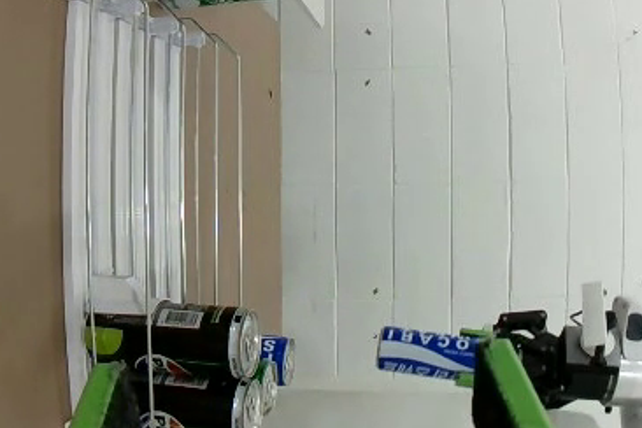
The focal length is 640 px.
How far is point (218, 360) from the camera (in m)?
0.447
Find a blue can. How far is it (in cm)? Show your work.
Location: (413, 353)
Endpoints: (424, 377), (430, 331)
Span in pixels = sqrt((430 - 424)^2 + (377 - 331)^2) = 46 px
Physical span: about 5.3 cm
Depth = focal length * physical span / span in pixels = 640 * 5.3 / 46 = 73.7 cm
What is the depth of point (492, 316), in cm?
207.0
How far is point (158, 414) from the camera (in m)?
0.462
